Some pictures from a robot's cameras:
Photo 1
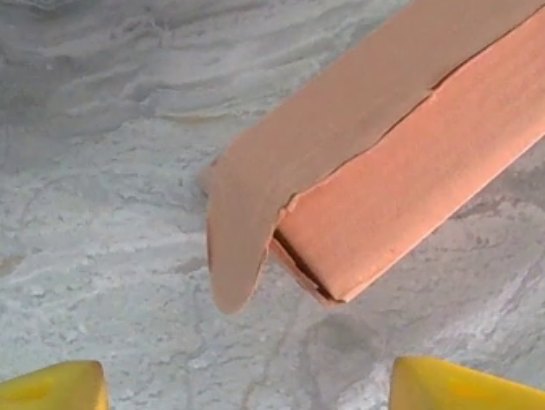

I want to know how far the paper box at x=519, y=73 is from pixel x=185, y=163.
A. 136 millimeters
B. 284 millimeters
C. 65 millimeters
A
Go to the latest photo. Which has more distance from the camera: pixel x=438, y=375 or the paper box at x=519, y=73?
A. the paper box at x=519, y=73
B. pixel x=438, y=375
A
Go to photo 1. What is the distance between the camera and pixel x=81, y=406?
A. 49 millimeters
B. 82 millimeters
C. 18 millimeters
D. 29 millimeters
B
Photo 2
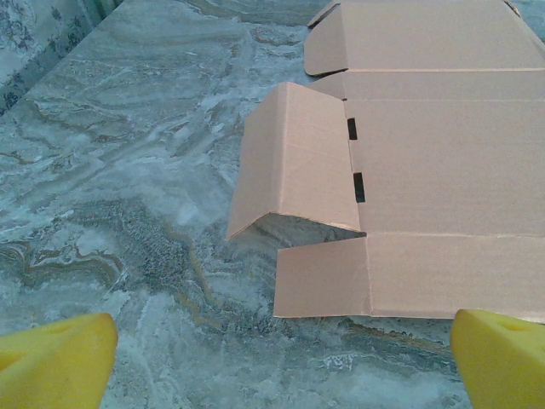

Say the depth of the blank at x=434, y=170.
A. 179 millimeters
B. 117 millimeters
A
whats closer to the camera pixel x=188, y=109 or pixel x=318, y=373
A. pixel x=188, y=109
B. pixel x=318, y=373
B
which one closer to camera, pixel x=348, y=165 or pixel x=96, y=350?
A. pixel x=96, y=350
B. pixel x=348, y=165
A
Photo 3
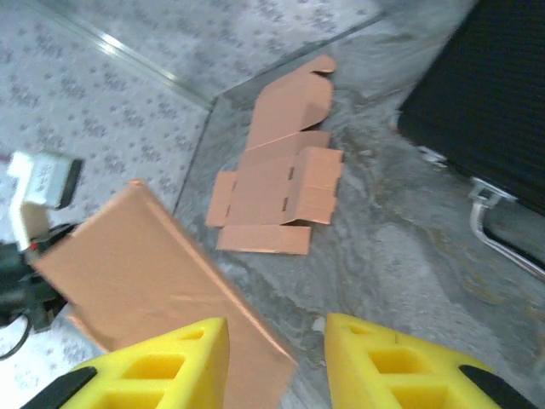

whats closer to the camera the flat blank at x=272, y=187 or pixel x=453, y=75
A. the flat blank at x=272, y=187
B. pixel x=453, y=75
B
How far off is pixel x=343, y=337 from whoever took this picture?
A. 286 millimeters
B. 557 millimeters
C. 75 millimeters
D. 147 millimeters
C
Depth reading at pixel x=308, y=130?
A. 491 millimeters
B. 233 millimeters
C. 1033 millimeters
A
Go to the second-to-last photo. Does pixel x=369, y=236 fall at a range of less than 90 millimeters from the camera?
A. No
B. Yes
A
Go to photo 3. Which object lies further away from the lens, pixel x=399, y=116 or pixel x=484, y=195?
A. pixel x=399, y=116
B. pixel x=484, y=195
A
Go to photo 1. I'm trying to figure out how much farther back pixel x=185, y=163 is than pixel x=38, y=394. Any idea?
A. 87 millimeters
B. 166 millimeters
B
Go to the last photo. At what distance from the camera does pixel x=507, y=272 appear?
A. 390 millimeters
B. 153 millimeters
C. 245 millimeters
C
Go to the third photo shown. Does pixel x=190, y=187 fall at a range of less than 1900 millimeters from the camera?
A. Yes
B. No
A
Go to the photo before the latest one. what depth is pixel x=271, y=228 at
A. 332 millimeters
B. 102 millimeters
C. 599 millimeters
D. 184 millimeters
D
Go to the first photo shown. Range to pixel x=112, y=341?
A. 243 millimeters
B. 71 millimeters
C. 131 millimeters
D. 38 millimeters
A
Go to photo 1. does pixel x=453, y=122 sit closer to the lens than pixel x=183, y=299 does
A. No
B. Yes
B
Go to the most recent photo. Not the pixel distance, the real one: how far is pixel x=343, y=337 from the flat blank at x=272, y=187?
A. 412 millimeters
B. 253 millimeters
A
